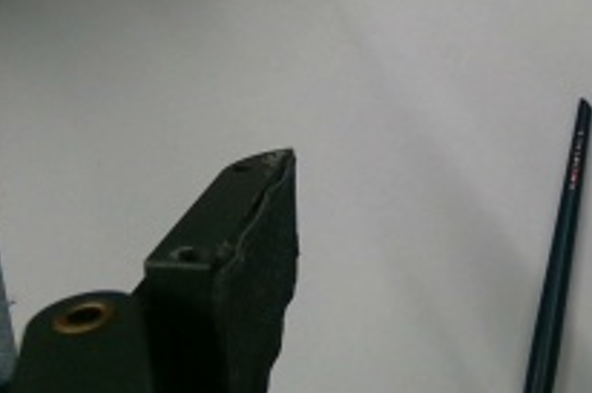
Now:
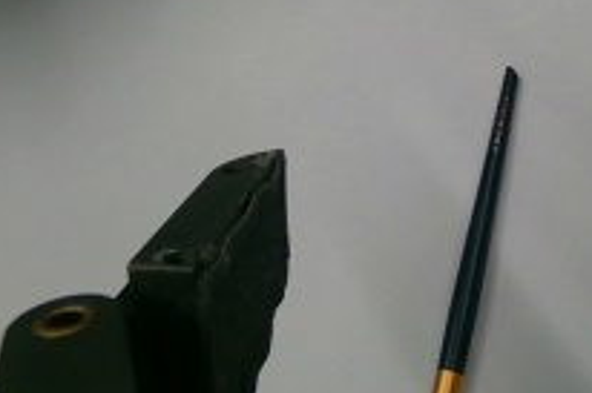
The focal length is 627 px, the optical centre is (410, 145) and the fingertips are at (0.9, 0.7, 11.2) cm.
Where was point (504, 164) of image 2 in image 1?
[580, 205]
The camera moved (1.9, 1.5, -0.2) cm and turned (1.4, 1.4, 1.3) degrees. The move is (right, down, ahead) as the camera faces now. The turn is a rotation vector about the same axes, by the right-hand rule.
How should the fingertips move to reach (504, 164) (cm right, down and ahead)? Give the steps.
Match in image 1: (580, 205)
Lens distortion: small
Without the rotation = (580, 205) rotated by (-1.4, -1.4, -1.3) degrees = (566, 216)
Disparity in x = 566 − 504 = 62 px
Pixels from centre = 566 − 410 = 156 px
Depth = (focal length × move right − pixels from centre × move ahead) / disparity = (627 × 1.9 − 156 × (-0.2)) / 62 = (1191.3 − (-31.2)) / 62 = 1222.5 / 62 = 19.7 cm
Right of the camera = (x − centre x) × depth / focal length = (504 − 410) × 19.7 / 627 = 3.0 cm
Down from the camera = (y − centre y) × depth / focal length = (164 − 145) × 19.7 / 627 = 0.6 cm
Offset = (right, down, depth) − fingertips = (3.0, 0.6, 19.7) − (0.9, 0.7, 11.2) = (2.1, -0.1, 8.5) cm
Between the fingers? no
